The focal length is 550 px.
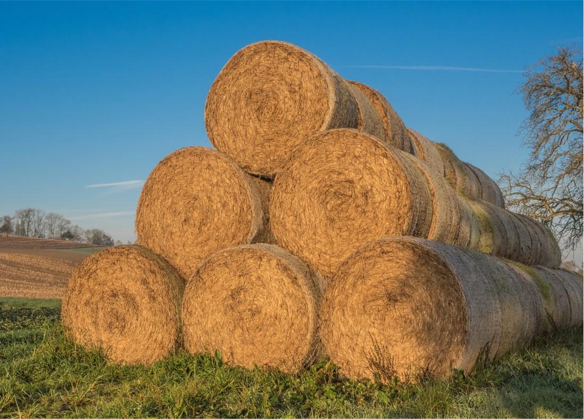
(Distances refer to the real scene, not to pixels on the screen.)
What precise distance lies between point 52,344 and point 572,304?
26.0ft

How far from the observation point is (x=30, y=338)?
7984mm

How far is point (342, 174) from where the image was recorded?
5992mm

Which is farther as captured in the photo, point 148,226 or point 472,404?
point 148,226

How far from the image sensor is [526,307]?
21.8 feet

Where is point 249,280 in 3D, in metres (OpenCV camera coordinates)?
(-0.46, 0.78, 6.05)

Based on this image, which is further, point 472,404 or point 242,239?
point 242,239

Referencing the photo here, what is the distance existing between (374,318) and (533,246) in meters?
5.52

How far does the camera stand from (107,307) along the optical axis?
23.1 ft

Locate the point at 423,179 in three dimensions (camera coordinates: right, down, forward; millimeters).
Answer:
(1468, -331, 6180)

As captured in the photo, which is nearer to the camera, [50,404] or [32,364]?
[50,404]

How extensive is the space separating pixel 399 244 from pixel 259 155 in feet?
7.42

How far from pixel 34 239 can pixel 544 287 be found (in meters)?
31.2

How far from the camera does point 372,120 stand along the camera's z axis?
285 inches

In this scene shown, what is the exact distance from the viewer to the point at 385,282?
5.32 meters

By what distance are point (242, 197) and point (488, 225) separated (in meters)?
3.87

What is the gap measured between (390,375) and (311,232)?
5.64 ft

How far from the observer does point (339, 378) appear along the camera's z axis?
552cm

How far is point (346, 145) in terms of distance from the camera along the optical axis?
5.97 metres

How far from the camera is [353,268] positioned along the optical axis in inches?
217

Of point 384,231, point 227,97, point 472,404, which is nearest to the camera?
point 472,404

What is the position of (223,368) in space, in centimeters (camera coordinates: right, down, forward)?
(-71, 164, 573)

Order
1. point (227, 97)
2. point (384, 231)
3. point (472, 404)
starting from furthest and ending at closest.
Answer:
point (227, 97) > point (384, 231) > point (472, 404)
